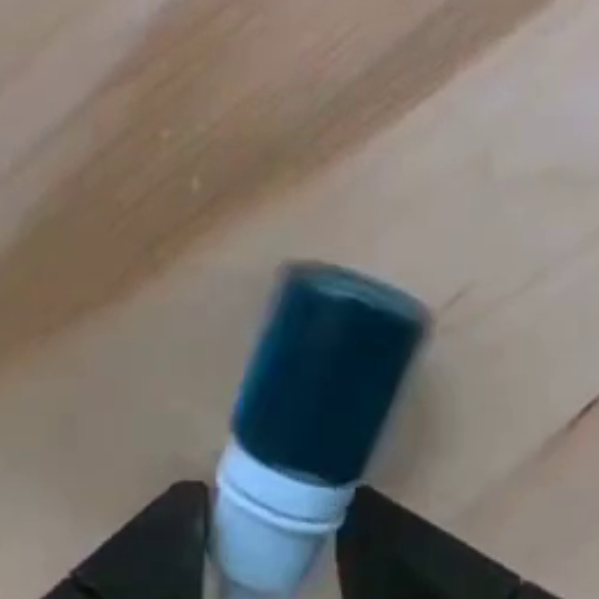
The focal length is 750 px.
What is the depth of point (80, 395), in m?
0.079
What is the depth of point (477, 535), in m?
0.093
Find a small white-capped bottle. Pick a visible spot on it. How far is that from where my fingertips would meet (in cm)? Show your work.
Where the fingertips would meet: at (281, 524), depth: about 11.0 cm
Small white-capped bottle: at (349, 326), depth: about 7.8 cm
Forward = object depth - fingertip depth = 7.8 - 11.0 = -3.2 cm
Right of the fingertips: about 0.4 cm
Down from the fingertips: about -2.6 cm
Distance = sqrt(forward^2 + right^2 + down^2) = sqrt((-3.2)^2 + 0.4^2 + (-2.6)^2) = 4.1 cm
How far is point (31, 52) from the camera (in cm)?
6.6
